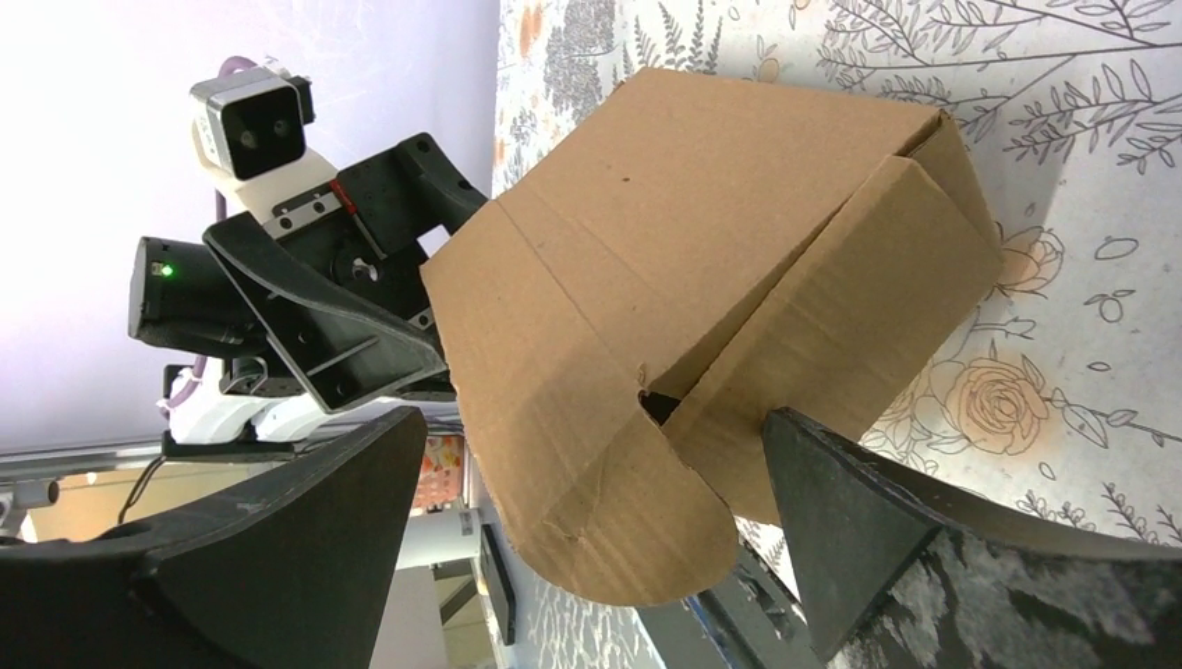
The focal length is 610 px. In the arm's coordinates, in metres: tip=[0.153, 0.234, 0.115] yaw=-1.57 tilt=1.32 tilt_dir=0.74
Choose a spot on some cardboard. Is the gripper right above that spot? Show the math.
Cardboard: pixel (736, 257)
Spot straight below the gripper: (593, 415)
Offset right in the image ≈ 0.013 m
Offset up in the image ≈ 0.038 m
Image right, in the arm's axes = (cos(yaw), sin(yaw)) = (cos(-1.57), sin(-1.57)) = (0.001, -1.000)
Image up, in the arm's axes = (-sin(yaw), cos(yaw)) = (1.000, 0.001)
Move = offset right × image right + offset up × image up = 0.013 × (0.001, -1.000) + 0.038 × (1.000, 0.001) = (0.038, -0.013) m
New position = tip + move = (0.153, 0.234) + (0.038, -0.013) = (0.191, 0.221) m
Distance to move = √(0.038² + (-0.013)²) = 0.040 m
Lined up (within 0.02 m)? 0.040 ≥ 0.02, so no
